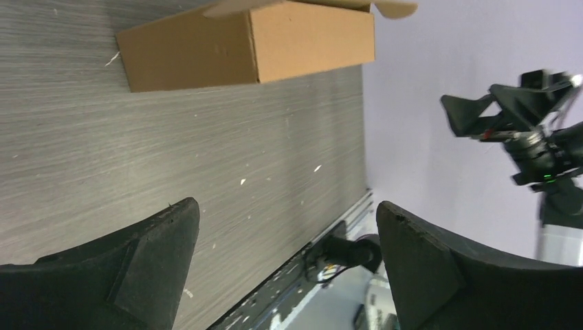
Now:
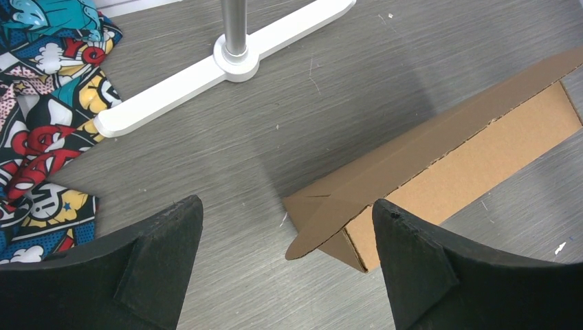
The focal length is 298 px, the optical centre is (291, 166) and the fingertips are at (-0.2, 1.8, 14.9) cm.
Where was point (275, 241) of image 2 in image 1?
[95, 80]
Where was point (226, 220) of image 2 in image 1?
[20, 21]
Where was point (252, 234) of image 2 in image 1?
[62, 59]
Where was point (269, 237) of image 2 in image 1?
[88, 72]
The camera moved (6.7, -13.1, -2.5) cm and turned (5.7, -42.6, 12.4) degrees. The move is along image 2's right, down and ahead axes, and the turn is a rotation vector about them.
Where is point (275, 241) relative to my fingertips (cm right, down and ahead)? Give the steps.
Same point in image 1: (95, 80)
Lens distortion: small
Corrected for the turn = (95, 80) rotated by (-5.7, 42.6, -12.4) degrees = (331, 138)
Shift in y = 138 − 241 = -103 px
Pixels from centre = 138 − 166 = -28 px
Depth = (focal length × move down − pixels from centre × move ahead) / shift = (298 × (-13.1) − (-28) × (-2.5)) / (-103) = (-3903.8 − 70) / (-103) = -3973.8 / (-103) = 38.6 cm
Right of the camera = (x − centre x) × depth / focal length = (275 − 291) × 38.6 / 298 = -2.1 cm
Down from the camera = (y − centre y) × depth / focal length = (241 − 166) × 38.6 / 298 = 9.7 cm
From the fingertips = (right, down, depth) − fingertips = (-2.1, 9.7, 38.6) − (-0.2, 1.8, 14.9) = (-1.9, 7.9, 23.7) cm
Between the fingers? no
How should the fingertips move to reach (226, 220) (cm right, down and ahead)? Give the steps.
Same point in image 1: (20, 21)
Lens distortion: small
Corrected for the turn = (20, 21) rotated by (-5.7, 42.6, -12.4) degrees = (281, 113)
Shift in y = 113 − 220 = -107 px
Pixels from centre = 113 − 166 = -53 px
Depth = (focal length × move down − pixels from centre × move ahead) / shift = (298 × (-13.1) − (-53) × (-2.5)) / (-107) = (-3903.8 − 132.5) / (-107) = -4036.3 / (-107) = 37.7 cm
Right of the camera = (x − centre x) × depth / focal length = (226 − 291) × 37.7 / 298 = -8.2 cm
Down from the camera = (y − centre y) × depth / focal length = (220 − 166) × 37.7 / 298 = 6.8 cm
From the fingertips = (right, down, depth) − fingertips = (-8.2, 6.8, 37.7) − (-0.2, 1.8, 14.9) = (-8.0, 5.0, 22.8) cm
Between the fingers? no
